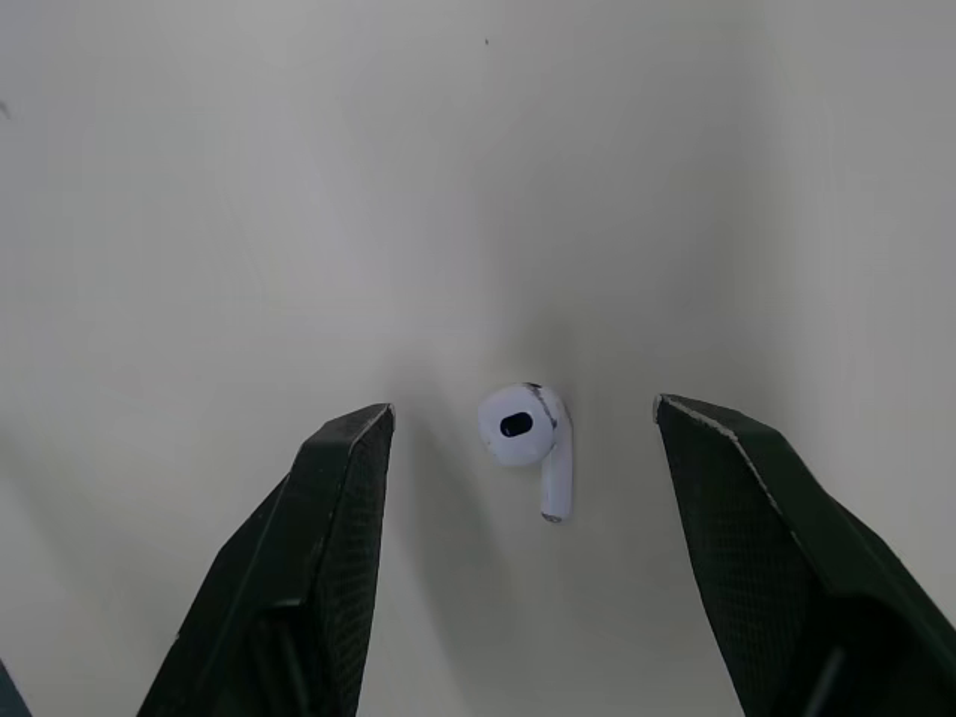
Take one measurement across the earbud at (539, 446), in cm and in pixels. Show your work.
Actual span ~ 2.6 cm
Endpoints: (501, 389), (571, 494)
Span in the image = sqrt((571 - 501)**2 + (494 - 389)**2) = 126 px
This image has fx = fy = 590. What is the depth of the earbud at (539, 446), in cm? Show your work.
Distance from the camera = focal length * actual span / span in the image = 590 * 2.6 / 126 = 12.2 cm
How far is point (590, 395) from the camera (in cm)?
11.6
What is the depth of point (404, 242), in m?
0.112
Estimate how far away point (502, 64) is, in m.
0.103
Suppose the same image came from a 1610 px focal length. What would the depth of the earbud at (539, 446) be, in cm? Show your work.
Distance from the camera = focal length * actual span / span in the image = 1610 * 2.6 / 126 = 33.2 cm
